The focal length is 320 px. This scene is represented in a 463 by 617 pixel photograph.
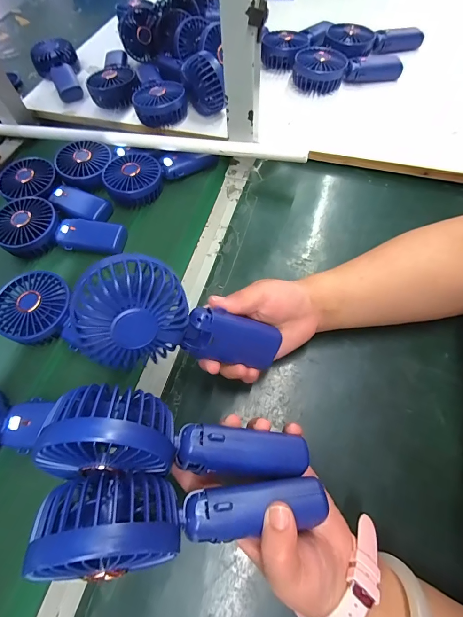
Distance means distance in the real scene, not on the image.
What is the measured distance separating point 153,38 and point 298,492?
0.71m

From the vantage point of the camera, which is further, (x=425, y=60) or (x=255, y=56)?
(x=425, y=60)

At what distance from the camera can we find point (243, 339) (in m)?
0.29

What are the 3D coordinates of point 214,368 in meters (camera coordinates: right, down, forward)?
(-0.016, 0.051, 0.290)

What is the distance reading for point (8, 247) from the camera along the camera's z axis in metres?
0.42

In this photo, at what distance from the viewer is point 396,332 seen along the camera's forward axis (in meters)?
0.37

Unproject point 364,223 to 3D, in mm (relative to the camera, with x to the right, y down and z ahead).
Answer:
(180, -117, 436)

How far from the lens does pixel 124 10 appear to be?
2.007 ft

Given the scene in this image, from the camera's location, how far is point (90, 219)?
1.461ft

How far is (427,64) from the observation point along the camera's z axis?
1.777 ft

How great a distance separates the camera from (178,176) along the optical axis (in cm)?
48.5

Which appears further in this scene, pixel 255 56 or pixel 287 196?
pixel 287 196

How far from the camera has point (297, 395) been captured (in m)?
0.35

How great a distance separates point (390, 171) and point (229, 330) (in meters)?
0.37

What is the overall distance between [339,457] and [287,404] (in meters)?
0.06

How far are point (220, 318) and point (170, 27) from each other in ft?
1.88

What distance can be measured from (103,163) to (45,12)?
2.700 ft

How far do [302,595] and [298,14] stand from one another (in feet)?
3.27

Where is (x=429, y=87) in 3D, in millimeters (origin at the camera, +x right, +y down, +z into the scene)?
(329, -370, 516)

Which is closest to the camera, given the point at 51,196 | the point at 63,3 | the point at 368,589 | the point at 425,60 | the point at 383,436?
the point at 368,589

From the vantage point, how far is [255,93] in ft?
1.25

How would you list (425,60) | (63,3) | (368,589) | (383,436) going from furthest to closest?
(63,3)
(425,60)
(383,436)
(368,589)

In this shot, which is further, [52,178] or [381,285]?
[52,178]
